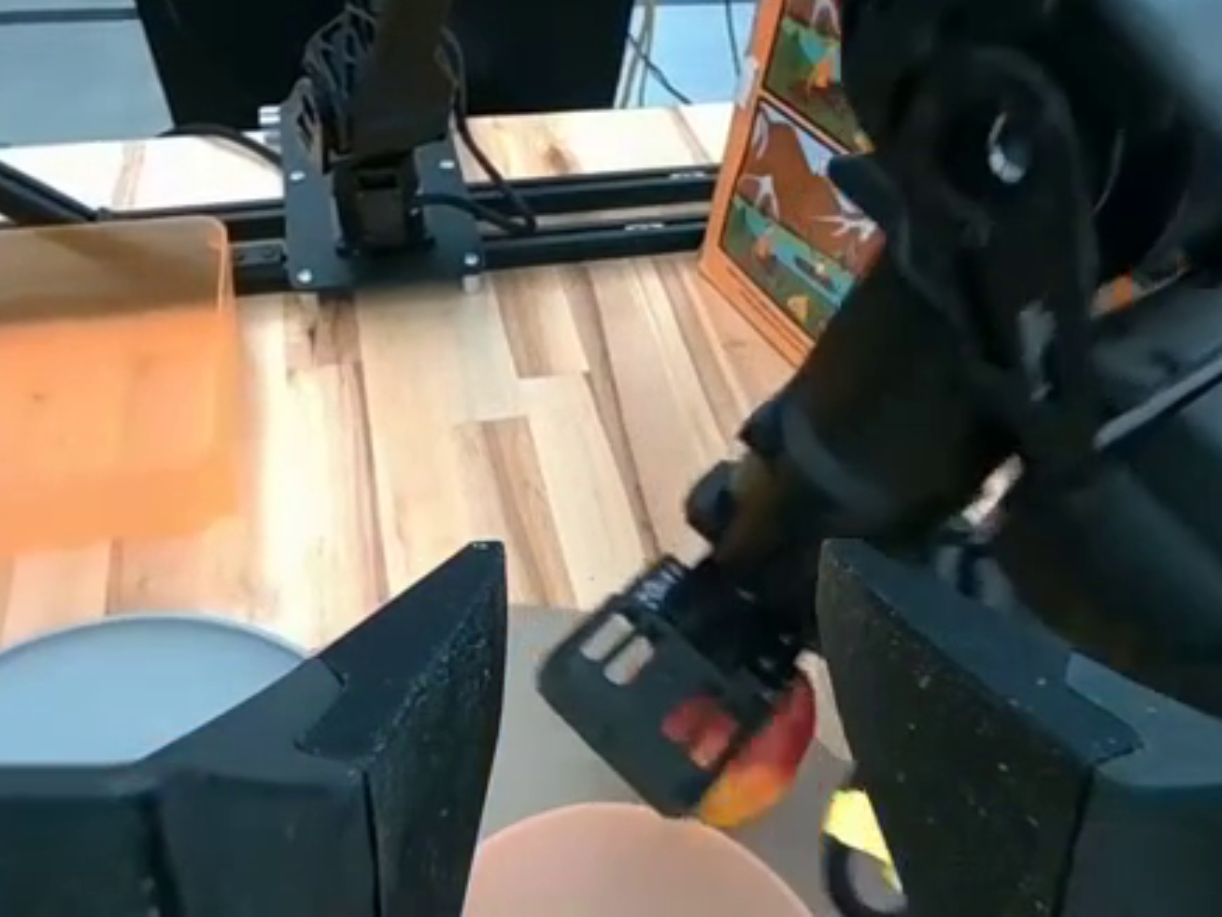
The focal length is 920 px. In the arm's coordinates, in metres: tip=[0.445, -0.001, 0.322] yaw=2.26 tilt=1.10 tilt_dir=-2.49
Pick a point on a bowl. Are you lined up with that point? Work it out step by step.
Bowl: pixel (637, 867)
Where the gripper would land if it went straight down: below the picture
Offset right in the picture ≈ 0.029 m
Offset up in the picture ≈ 0.046 m
Picture right, in the arm's axes = (cos(yaw), sin(yaw)) = (cos(2.26), sin(2.26)) = (-0.636, 0.772)
Picture up, in the arm's axes = (-sin(yaw), cos(yaw)) = (-0.772, -0.636)
Move = offset right · picture right + offset up · picture up = 0.029 · (-0.636, 0.772) + 0.046 · (-0.772, -0.636) = (-0.054, -0.007) m
Goal = tip + move = (0.445, -0.001) + (-0.054, -0.007) = (0.391, -0.008) m
Length of the move = √((-0.054)² + (-0.007)²) = 0.054 m
Lined up (within 0.02 m)? 0.054 ≥ 0.02, so no
